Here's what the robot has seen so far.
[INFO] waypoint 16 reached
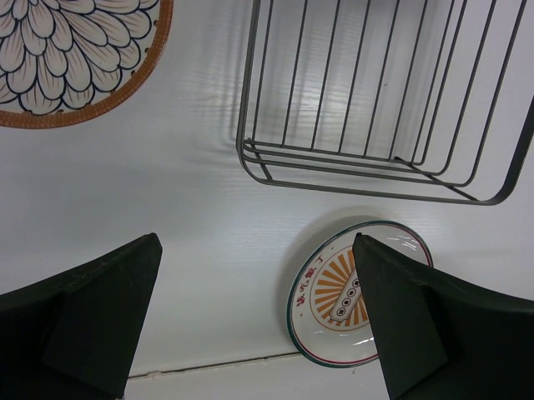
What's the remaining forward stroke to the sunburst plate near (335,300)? 8.2cm
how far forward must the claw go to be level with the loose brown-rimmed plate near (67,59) 16.8cm
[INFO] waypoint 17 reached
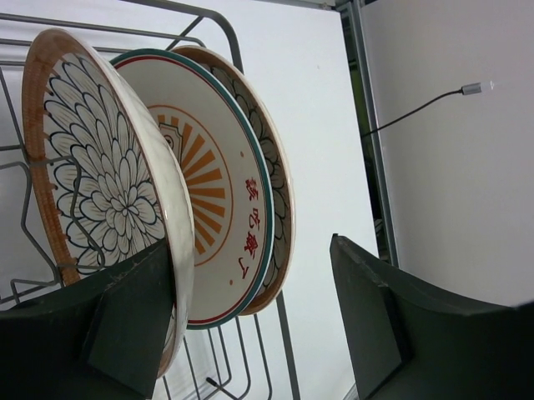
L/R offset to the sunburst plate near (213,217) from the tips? 3.3cm to the left
